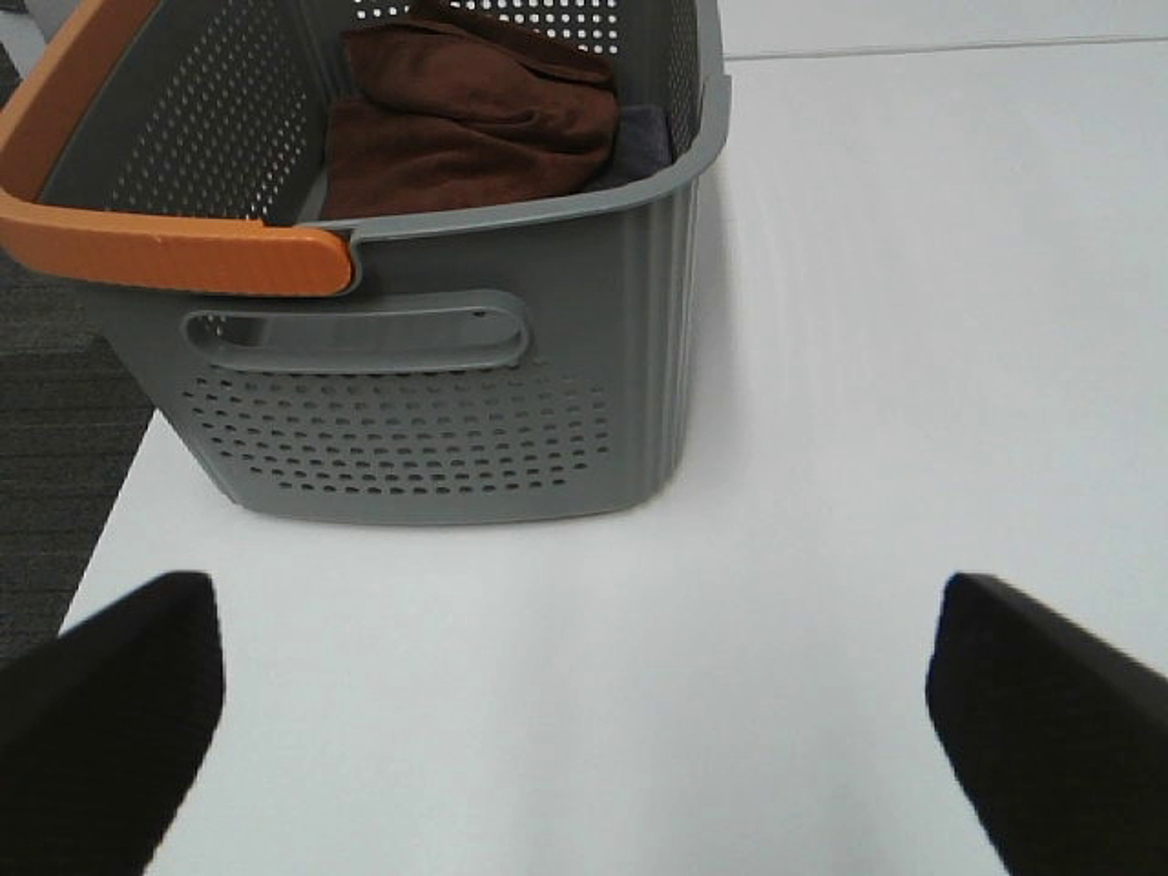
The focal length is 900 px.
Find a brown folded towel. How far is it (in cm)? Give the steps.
Pixel: (471, 114)
Opposite edges: (331, 109), (619, 109)
Span in the image = 619 − 331 = 288 px
Physical span ≈ 18.7 cm
Depth = focal length × physical span ÷ span in the image = 900 × 18.7 ÷ 288 = 58.4 cm
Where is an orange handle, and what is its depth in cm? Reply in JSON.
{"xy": [110, 219], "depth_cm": 28.0}
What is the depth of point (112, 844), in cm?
9.6
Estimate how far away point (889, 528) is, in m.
0.411
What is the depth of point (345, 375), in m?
0.332
